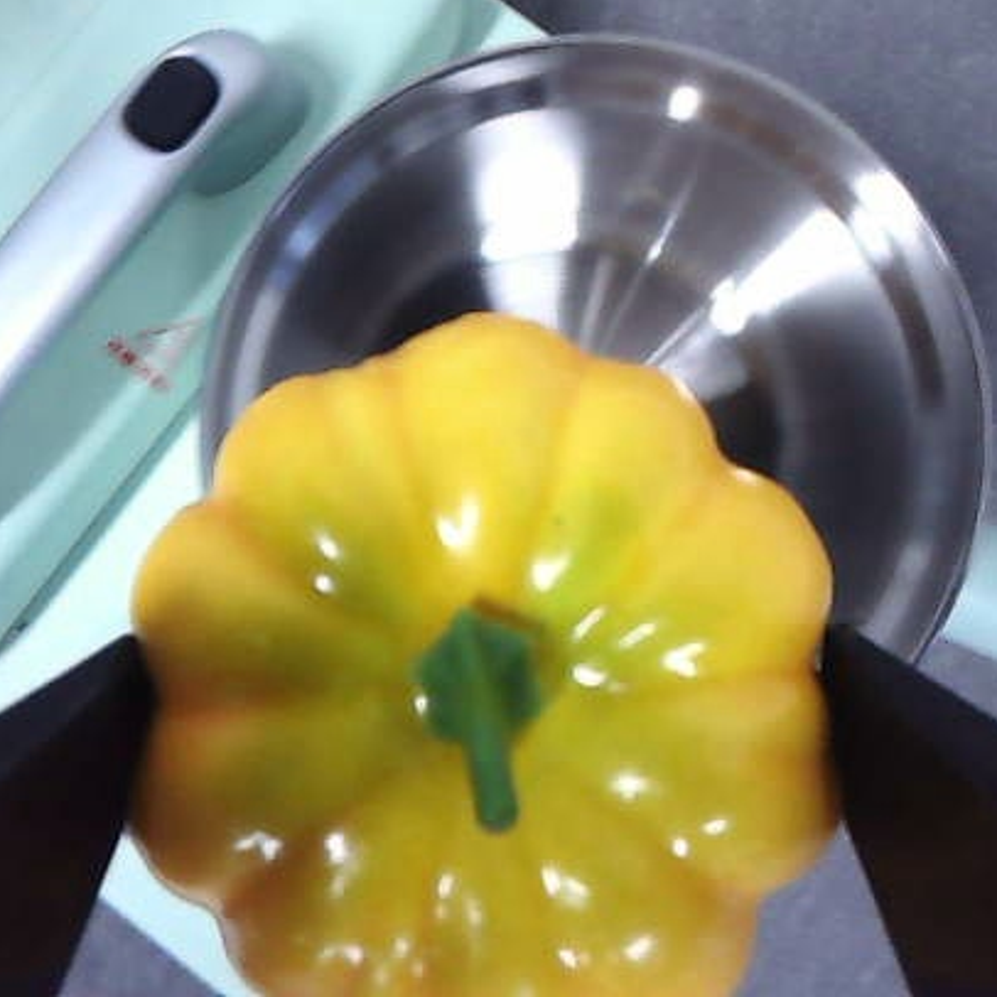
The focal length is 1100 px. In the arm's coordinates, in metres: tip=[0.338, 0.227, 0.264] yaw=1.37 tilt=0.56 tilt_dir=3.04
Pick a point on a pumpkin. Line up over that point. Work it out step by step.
Pumpkin: pixel (487, 666)
Going straight down, the gripper lands at: (490, 669)
Gap right in the image ≈ 0.001 m
Gap up in the image ≈ 0.001 m
Image right, in the arm's axes = (cos(yaw), sin(yaw)) = (cos(1.37), sin(1.37)) = (0.199, 0.980)
Image up, in the arm's axes = (-sin(yaw), cos(yaw)) = (-0.980, 0.199)
Move = gap right * image right + gap up * image up = 0.001 * (0.199, 0.980) + 0.001 * (-0.980, 0.199) = (-0.001, 0.001) m
Target = tip + move = (0.338, 0.227) + (-0.001, 0.001) = (0.337, 0.228) m
Length of the move = sqrt((-0.001)^2 + 0.001^2) = 0.001 m
Already lined up (within 0.02 m)? 0.001 < 0.02, so yes
